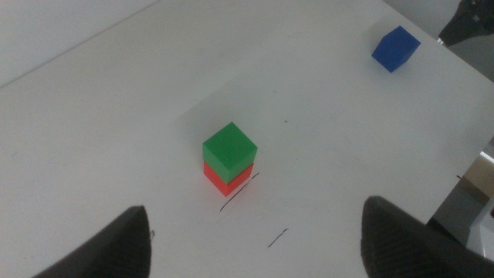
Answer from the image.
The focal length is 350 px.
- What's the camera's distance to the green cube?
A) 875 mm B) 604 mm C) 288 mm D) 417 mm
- D
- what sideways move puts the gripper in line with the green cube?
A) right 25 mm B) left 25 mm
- B
